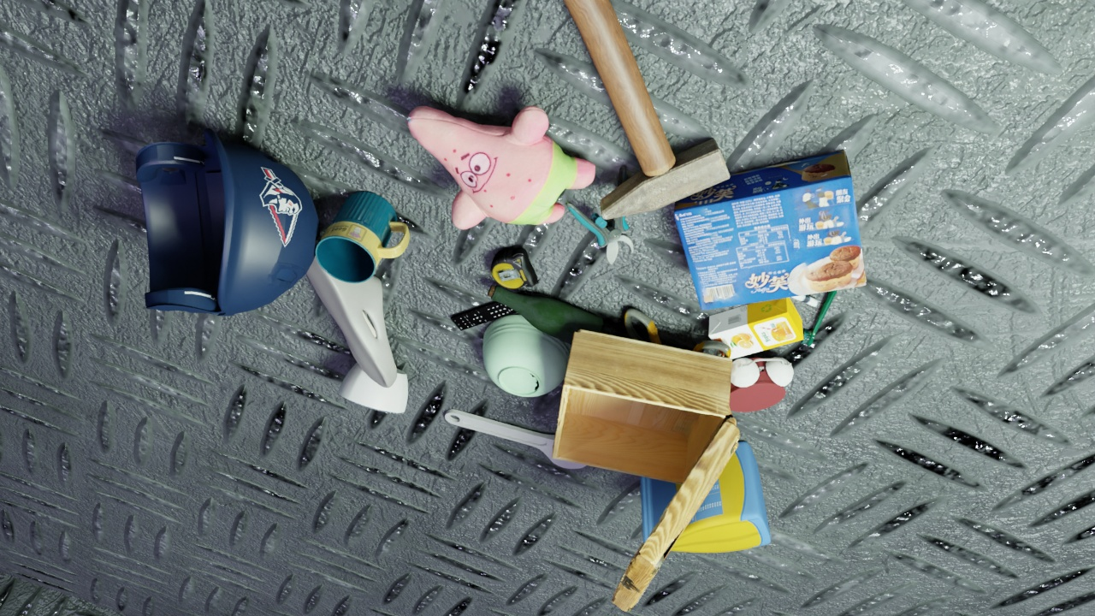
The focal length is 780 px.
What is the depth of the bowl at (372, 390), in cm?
131.5
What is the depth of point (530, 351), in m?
1.194
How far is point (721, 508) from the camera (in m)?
1.274
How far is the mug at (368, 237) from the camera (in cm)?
107.9
